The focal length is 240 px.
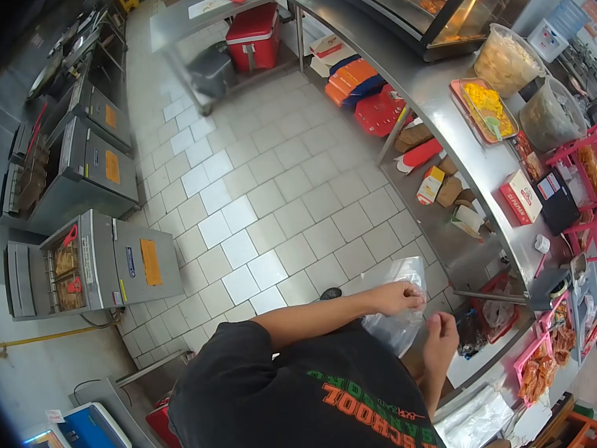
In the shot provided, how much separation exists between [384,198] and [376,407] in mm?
1340

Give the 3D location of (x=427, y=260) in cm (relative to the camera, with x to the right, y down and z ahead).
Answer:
(79.0, 22.8, 132.8)

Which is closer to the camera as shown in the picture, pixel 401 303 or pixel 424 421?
pixel 424 421

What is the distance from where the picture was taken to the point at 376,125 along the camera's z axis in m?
1.287

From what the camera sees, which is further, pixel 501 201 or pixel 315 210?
pixel 315 210

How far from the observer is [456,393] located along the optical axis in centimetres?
51.3

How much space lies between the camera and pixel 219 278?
142.2 cm

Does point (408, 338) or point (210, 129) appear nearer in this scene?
point (408, 338)

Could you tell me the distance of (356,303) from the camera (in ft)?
1.300

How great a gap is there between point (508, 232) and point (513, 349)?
17.31 inches

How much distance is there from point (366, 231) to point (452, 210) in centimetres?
54.4

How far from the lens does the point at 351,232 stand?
1410 millimetres

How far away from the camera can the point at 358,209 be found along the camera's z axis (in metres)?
1.419

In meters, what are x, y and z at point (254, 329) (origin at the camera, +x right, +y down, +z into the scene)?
(-0.069, 0.155, 0.333)

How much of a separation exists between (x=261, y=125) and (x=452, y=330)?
1.572 meters

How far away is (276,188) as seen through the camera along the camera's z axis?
1.488 m

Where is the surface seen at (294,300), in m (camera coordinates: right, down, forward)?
(-0.033, 0.450, 1.390)

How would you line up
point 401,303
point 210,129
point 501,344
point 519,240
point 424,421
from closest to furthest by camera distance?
1. point 424,421
2. point 401,303
3. point 519,240
4. point 501,344
5. point 210,129

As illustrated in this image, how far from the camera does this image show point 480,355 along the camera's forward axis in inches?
36.70

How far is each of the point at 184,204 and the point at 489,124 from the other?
1.698 meters

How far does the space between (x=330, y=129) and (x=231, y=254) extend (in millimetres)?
988

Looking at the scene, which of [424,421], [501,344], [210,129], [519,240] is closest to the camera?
[424,421]

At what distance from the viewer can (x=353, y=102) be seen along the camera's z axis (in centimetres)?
128.5
